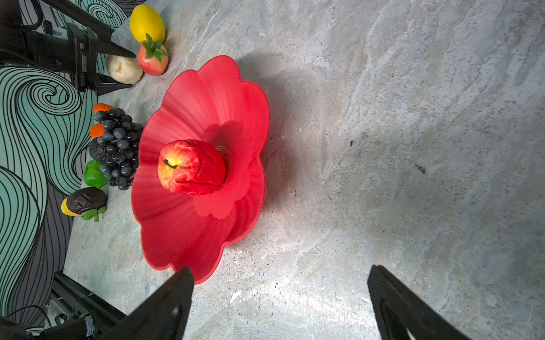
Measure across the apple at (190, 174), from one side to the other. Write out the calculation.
True size ≈ 6.0 cm
Edges: (188, 194), (196, 140)
Size in pixels = √((196 − 188)² + (194 − 140)²) = 55 px
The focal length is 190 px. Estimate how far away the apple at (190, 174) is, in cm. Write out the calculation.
Depth = focal length × true size / size in pixels = 190 × 6.0 / 55 = 20.7 cm
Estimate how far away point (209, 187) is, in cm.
23.5
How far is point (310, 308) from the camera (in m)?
0.183
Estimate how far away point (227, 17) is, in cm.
34.0
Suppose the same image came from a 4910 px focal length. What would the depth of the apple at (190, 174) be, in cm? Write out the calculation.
Depth = focal length × true size / size in pixels = 4910 × 6.0 / 55 = 535.6 cm
